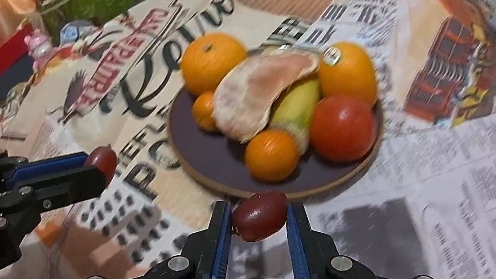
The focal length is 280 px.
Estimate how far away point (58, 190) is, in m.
0.11
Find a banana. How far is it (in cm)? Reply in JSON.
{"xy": [292, 111], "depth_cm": 21.1}
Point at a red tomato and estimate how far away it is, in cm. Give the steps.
Pixel: (343, 129)
Opposite edges: (335, 162), (351, 97)
Size in the image = √((351 - 335)² + (162 - 97)²) = 67 px
Actual size ≈ 4.8 cm
Distance from the camera = focal length × actual size / size in the image = 280 × 4.8 / 67 = 20.1 cm
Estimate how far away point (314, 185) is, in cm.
18.9
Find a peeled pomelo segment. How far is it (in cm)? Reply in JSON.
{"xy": [245, 96], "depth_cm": 20.2}
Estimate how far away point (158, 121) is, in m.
0.27
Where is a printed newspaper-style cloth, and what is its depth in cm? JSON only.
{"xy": [467, 196], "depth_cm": 17.5}
